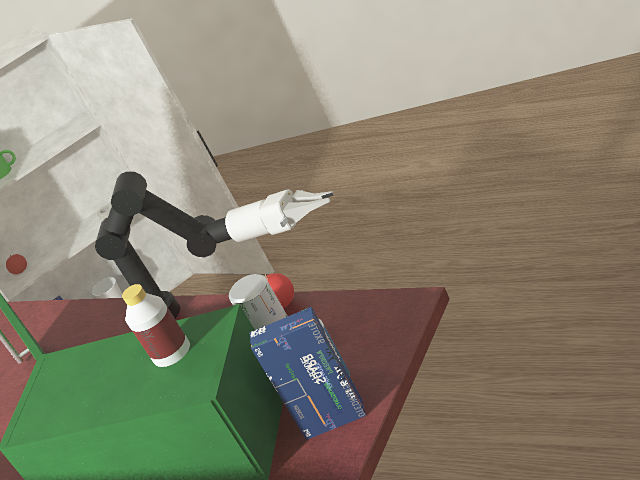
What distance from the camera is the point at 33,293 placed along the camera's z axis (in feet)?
12.185

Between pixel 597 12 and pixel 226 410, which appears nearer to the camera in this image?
pixel 226 410

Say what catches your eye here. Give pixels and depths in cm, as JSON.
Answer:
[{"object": "box", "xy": [307, 373], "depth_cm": 153.2}]

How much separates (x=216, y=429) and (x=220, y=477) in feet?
0.325

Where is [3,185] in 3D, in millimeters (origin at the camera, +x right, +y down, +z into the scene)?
(-964, -166, 3388)

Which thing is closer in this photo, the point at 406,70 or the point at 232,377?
the point at 232,377

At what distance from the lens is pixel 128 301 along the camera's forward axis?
1.529 m

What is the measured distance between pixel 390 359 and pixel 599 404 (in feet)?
3.718

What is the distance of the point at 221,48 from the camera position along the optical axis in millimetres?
4109

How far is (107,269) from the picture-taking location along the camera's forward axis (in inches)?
150.38

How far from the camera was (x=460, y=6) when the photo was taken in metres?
3.797

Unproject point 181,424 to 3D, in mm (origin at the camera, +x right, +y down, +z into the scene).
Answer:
(-188, 250, 1509)

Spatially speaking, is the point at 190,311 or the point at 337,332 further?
the point at 190,311

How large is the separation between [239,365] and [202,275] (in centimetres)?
222.9

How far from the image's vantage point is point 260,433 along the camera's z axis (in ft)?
5.183

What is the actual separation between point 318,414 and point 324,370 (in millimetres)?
79

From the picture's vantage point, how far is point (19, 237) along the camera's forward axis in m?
3.626

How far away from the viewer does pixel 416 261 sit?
3.354 meters
